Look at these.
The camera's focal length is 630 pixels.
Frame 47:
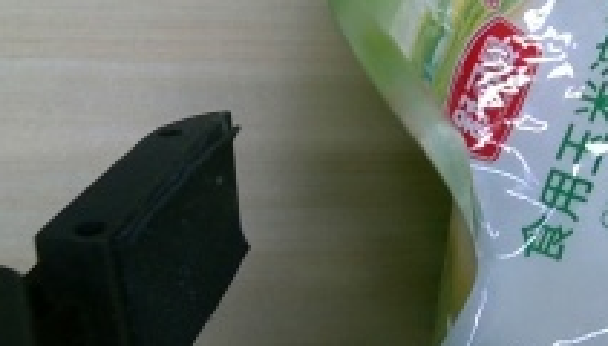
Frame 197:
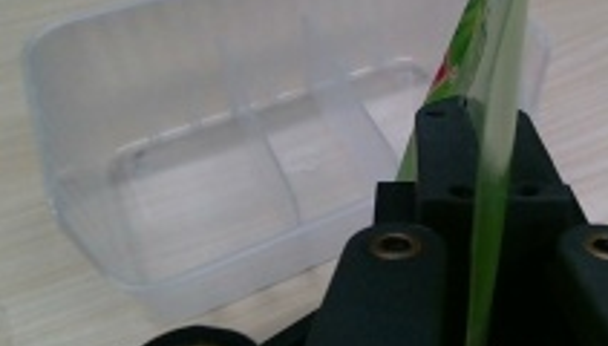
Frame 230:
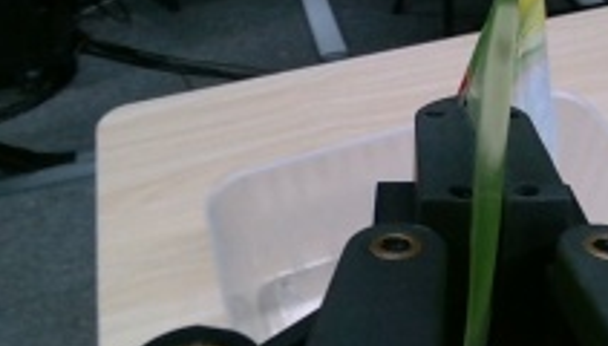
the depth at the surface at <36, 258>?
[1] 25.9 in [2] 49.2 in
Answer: [2]
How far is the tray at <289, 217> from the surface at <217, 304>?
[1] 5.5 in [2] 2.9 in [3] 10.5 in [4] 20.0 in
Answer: [2]
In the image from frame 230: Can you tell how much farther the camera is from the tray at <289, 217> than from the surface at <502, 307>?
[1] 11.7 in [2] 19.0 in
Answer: [1]
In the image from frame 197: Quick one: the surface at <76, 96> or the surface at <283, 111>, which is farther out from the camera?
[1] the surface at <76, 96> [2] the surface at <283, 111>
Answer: [2]
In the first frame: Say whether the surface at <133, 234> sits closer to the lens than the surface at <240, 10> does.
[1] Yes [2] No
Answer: [1]
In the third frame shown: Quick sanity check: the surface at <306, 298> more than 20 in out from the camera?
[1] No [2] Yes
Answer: [1]
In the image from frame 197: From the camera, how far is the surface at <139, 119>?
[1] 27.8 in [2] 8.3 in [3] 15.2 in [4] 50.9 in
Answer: [3]
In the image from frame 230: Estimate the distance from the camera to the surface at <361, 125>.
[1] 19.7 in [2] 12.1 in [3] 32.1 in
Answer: [1]
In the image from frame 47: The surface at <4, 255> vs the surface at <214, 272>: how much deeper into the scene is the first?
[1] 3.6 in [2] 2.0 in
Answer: [2]
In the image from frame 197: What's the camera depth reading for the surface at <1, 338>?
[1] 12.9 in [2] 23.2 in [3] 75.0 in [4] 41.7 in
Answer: [1]
